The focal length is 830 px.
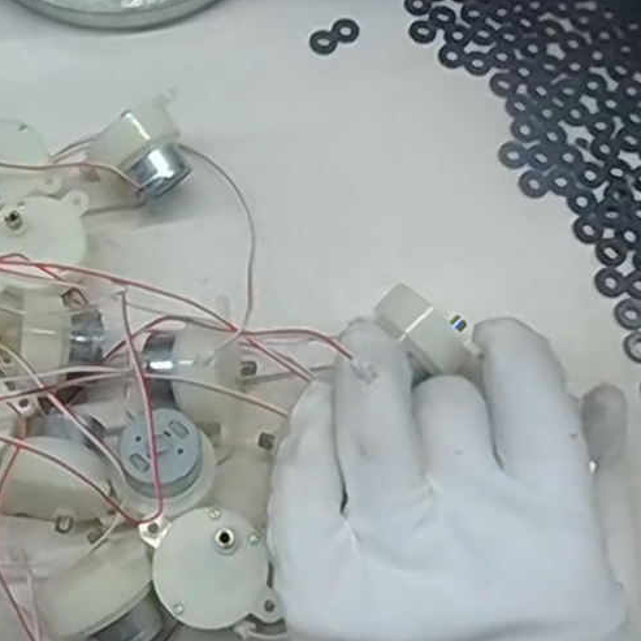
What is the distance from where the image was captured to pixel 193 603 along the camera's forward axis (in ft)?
0.75

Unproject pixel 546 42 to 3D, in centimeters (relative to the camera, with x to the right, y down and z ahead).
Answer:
(8.7, -10.9, 33.5)

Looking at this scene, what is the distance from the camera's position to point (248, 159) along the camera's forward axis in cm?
30.3

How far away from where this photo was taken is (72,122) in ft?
0.98

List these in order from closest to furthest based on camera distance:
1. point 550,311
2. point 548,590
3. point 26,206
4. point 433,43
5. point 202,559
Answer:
point 548,590, point 202,559, point 26,206, point 550,311, point 433,43

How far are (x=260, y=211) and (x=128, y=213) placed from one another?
0.05 meters

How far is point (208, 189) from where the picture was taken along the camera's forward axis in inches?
11.75

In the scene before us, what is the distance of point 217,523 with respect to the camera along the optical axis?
9.31 inches

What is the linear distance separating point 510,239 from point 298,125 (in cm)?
8.8

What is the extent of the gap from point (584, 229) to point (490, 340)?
77 millimetres

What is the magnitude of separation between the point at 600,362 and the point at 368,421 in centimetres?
11.0

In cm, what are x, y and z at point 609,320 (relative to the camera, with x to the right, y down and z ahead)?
(9.8, 0.0, 30.0)

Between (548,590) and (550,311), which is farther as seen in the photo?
(550,311)

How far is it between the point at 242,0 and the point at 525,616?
0.24m

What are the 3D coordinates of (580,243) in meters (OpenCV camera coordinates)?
(0.091, -0.028, 0.308)

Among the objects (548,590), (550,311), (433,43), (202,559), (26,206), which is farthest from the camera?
(433,43)

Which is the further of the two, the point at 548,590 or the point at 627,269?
the point at 627,269

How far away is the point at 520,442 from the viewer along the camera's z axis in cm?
22.9

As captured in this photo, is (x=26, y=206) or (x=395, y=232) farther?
(x=395, y=232)

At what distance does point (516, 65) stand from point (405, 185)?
0.229 feet

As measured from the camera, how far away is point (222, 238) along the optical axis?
11.57 inches

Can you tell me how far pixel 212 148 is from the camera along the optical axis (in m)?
0.30

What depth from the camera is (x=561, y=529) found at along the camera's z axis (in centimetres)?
21.6
